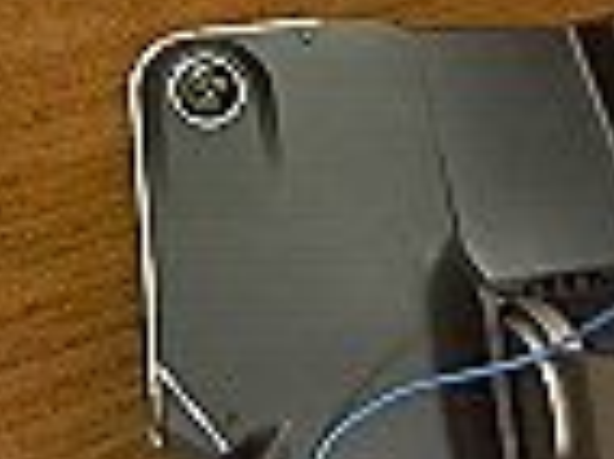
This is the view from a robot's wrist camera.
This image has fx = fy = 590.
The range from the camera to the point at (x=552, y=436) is 0.344 m.
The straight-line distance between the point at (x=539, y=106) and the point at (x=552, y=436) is 0.299 m.
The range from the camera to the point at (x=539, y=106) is 0.514 m.
